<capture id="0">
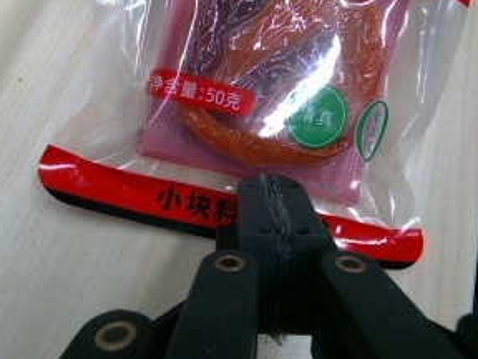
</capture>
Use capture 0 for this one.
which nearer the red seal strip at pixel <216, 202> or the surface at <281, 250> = The surface at <281, 250>
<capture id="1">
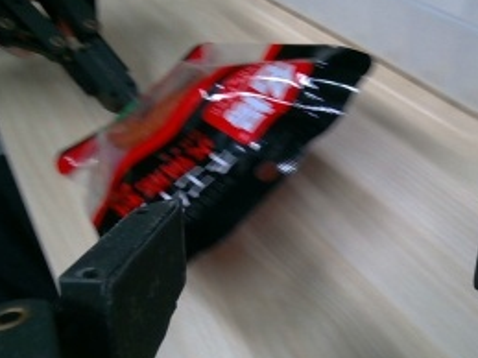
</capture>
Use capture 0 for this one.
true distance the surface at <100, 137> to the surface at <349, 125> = 3 inches
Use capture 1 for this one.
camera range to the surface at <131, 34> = 12 inches
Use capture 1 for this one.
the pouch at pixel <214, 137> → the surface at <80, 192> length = 4 inches
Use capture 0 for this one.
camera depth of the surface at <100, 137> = 4 inches
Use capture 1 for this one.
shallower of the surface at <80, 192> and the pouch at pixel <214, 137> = The pouch at pixel <214, 137>
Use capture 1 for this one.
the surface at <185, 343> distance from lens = 6 inches
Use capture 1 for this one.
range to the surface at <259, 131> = 6 inches
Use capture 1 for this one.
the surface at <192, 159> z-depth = 6 inches
